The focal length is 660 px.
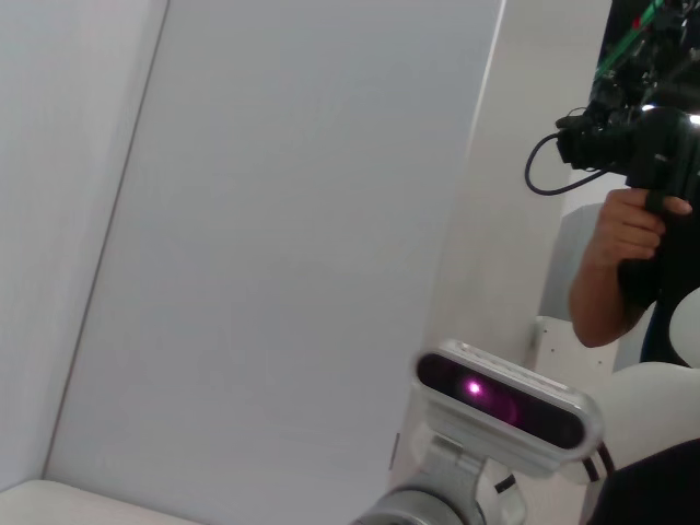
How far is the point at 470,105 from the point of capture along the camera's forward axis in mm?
747

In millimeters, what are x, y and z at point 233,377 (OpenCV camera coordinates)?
(-122, 126, 746)

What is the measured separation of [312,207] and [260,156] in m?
0.083

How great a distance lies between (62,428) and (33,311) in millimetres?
170

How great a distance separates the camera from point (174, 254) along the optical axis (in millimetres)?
762

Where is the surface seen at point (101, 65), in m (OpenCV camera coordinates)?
(-0.245, -0.204, 0.684)

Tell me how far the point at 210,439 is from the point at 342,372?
0.543 feet

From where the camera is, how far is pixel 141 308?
760 mm

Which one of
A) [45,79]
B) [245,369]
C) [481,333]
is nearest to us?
[45,79]

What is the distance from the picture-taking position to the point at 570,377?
63.65 inches

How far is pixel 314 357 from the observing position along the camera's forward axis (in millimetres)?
740

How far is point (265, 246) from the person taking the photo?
75.4 centimetres

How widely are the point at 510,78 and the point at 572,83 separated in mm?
246

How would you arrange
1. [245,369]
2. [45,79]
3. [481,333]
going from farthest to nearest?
[481,333] > [245,369] > [45,79]

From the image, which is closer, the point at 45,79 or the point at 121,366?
the point at 45,79

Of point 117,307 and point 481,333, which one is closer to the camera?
point 117,307

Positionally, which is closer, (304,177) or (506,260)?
(304,177)

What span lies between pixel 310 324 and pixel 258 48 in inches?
12.71

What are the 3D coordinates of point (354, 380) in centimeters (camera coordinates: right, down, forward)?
(1.4, 12.7, 73.4)

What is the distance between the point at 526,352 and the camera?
1604mm

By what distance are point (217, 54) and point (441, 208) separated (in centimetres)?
31.5

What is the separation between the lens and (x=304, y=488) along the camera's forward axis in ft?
2.399

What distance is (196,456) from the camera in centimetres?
74.5
